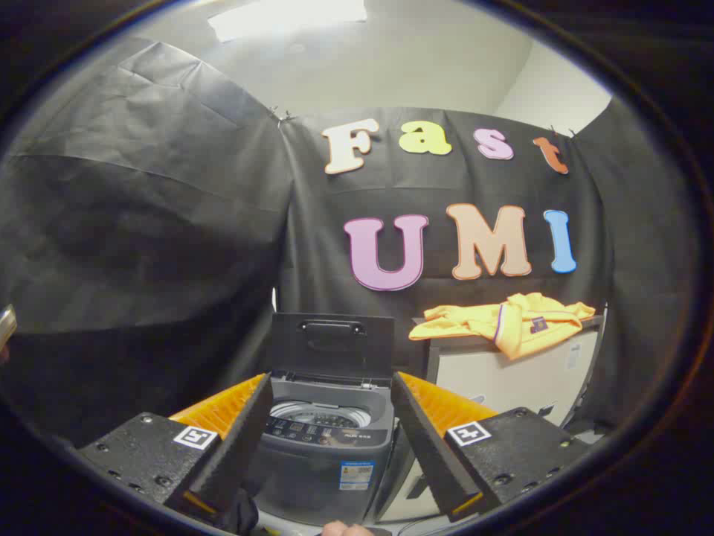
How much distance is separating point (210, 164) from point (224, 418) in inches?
25.92

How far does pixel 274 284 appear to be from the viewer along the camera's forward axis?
0.822 metres

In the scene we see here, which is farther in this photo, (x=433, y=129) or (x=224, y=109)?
(x=433, y=129)

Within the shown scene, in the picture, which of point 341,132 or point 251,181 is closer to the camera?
point 251,181

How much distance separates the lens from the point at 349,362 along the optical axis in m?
0.612

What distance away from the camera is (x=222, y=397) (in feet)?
0.311

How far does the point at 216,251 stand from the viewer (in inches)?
21.11

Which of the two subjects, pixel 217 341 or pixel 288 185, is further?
pixel 288 185

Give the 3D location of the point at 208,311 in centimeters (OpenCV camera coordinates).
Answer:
(-36.6, 12.1, 51.6)

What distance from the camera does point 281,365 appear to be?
2.071 feet

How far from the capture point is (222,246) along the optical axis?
1.810 ft

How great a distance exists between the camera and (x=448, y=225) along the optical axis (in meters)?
0.809

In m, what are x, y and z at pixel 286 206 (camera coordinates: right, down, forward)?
(-0.250, -0.258, 0.832)

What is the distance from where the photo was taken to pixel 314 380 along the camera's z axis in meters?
0.619

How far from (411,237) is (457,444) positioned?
810 millimetres

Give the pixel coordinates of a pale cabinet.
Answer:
(509,380)

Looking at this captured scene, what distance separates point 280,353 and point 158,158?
668 mm

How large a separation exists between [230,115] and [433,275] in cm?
93.6
